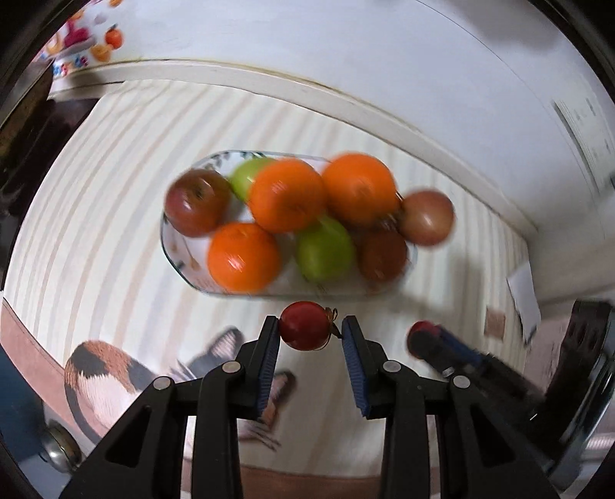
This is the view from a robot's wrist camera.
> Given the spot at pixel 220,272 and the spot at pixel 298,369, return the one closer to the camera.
the spot at pixel 220,272
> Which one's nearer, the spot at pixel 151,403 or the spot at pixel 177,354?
the spot at pixel 151,403
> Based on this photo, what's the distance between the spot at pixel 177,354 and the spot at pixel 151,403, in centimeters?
16.5 centimetres
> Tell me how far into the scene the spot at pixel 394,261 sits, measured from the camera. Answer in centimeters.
20.9 centimetres
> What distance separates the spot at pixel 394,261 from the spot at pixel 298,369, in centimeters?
13.9 centimetres
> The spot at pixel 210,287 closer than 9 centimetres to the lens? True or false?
false
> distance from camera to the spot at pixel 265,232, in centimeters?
18.5 centimetres
